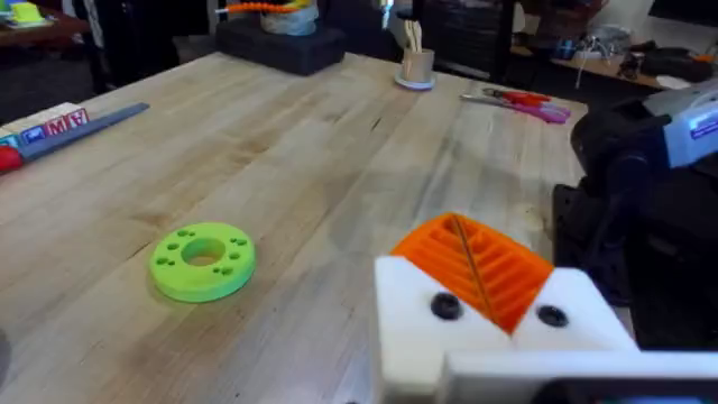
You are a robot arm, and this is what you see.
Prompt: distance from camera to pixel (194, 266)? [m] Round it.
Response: 0.35 meters.

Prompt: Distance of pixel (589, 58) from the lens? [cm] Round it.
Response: 189 centimeters.

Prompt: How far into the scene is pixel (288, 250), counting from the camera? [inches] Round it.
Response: 16 inches.

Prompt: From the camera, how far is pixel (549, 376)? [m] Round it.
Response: 0.08 meters.

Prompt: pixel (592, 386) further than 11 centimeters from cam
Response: No.

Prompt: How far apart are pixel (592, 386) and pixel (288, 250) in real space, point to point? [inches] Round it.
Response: 14 inches.

